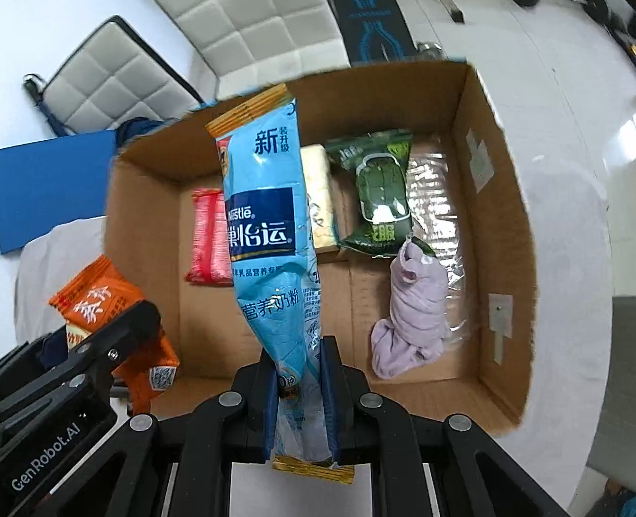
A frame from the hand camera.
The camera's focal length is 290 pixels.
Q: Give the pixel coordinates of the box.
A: (500, 212)
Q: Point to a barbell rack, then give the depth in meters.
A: no barbell rack visible
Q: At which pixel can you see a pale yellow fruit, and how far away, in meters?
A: not found
